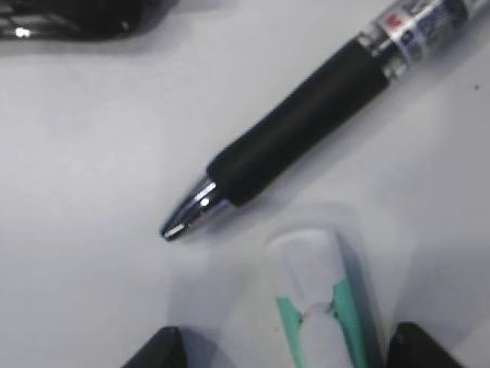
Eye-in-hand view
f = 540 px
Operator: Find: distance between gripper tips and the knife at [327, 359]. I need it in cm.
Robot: 1.4 cm
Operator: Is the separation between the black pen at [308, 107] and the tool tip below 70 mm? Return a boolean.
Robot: true
